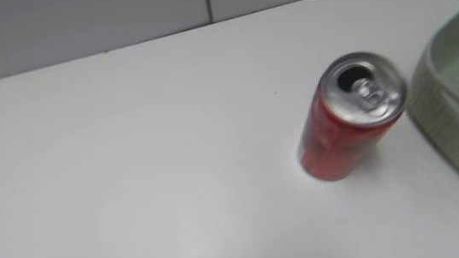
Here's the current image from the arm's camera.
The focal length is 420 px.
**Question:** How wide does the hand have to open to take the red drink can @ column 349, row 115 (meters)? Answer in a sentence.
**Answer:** It's about 0.054 m across.

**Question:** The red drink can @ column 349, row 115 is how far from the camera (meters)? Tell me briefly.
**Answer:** Somewhere near 0.268 m.

